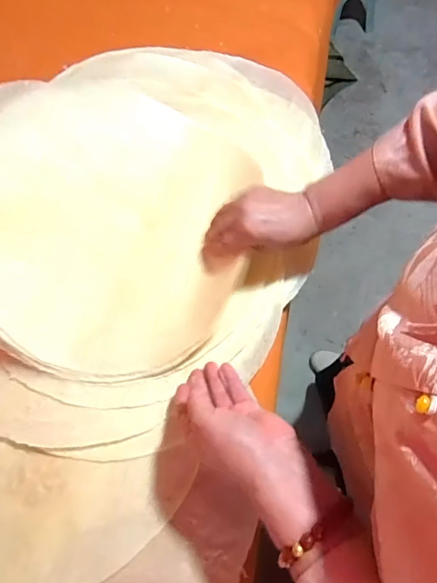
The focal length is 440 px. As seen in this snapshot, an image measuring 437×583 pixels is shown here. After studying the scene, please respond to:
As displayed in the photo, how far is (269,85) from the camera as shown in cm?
66.8

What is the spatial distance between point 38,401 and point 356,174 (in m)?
0.425

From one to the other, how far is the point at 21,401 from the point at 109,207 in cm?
24.7

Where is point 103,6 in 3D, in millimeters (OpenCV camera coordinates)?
(-218, -563, 855)

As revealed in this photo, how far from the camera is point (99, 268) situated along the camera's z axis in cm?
56.3

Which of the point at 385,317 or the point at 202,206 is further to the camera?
the point at 202,206

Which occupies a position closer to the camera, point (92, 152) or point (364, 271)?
point (92, 152)

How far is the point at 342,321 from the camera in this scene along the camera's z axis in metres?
1.373

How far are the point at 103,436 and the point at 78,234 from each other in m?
0.241

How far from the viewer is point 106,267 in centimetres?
56.6

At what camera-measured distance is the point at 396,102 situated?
65.59 inches

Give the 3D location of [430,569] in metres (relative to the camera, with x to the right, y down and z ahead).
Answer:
(0.113, 0.145, 0.228)

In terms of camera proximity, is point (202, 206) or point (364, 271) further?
point (364, 271)

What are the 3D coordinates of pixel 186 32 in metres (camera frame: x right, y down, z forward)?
(-0.055, -0.478, 0.783)

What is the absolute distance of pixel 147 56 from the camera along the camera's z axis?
0.712 metres

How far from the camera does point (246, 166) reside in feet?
2.008

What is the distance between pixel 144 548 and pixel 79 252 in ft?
1.087

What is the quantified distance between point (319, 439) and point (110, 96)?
102.2cm

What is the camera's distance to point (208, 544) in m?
0.451

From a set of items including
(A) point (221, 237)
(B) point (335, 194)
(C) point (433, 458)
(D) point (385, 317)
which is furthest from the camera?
(A) point (221, 237)

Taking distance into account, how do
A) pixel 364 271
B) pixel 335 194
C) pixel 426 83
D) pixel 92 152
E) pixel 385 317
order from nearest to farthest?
pixel 385 317 → pixel 335 194 → pixel 92 152 → pixel 364 271 → pixel 426 83

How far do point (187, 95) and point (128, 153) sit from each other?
175 millimetres

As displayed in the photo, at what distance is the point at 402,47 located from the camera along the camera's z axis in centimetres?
180.3
